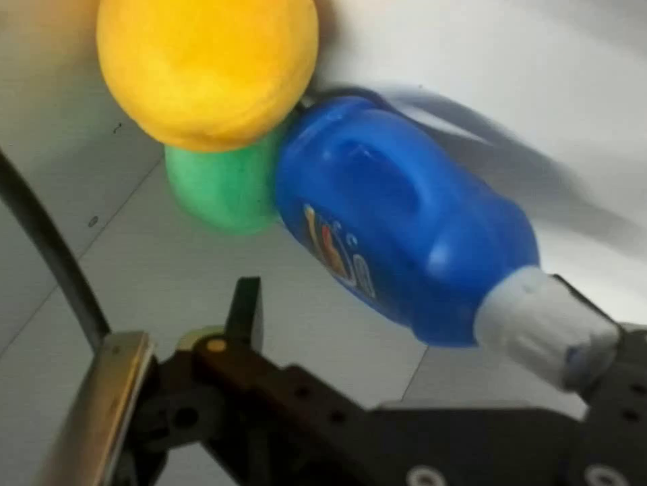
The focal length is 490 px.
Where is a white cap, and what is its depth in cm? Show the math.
Location: (546, 327)
Opposite edges: (524, 366), (571, 293)
Apparent size = sqrt((571 - 524)**2 + (366 - 293)**2) = 87 px
True size ~ 2.5 cm
Depth = focal length * true size / apparent size = 490 * 2.5 / 87 = 14.1 cm
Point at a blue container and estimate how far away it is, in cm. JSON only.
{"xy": [410, 223], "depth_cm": 14.8}
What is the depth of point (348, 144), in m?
0.165
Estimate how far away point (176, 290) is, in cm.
31.7
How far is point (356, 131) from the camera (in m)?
0.164
